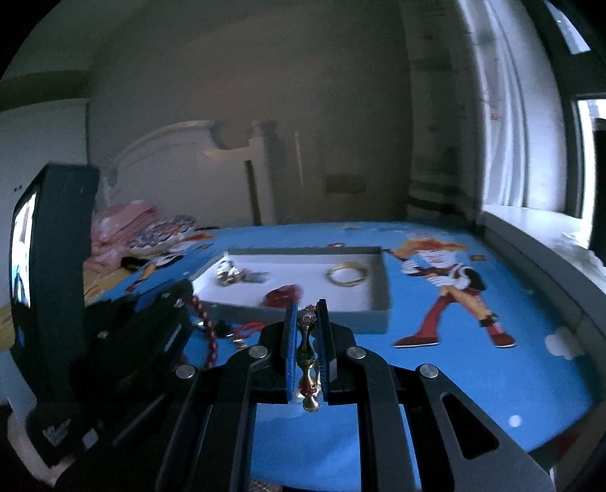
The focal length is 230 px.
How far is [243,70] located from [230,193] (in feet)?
2.254

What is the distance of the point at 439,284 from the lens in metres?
0.306

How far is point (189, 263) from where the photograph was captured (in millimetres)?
484

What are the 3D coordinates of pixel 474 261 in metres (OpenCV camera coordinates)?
(0.311, 0.021, 0.346)

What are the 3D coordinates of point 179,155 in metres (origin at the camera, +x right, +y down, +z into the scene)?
(-0.723, -0.547, 1.127)

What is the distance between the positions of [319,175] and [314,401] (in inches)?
41.13

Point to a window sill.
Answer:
(530, 227)

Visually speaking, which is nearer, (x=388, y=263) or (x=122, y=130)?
(x=388, y=263)

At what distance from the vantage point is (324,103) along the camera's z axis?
0.920 m

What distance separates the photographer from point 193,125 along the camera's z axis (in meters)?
1.039

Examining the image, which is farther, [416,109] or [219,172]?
[219,172]

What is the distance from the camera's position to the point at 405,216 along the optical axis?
1.022 meters

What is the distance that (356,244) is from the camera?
48.2 cm

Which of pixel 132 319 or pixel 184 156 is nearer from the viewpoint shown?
pixel 132 319

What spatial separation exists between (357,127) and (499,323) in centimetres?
97.2

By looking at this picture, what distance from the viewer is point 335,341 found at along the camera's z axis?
81 millimetres

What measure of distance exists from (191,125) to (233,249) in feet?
3.366

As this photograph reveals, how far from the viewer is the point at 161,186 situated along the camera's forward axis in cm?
122.1
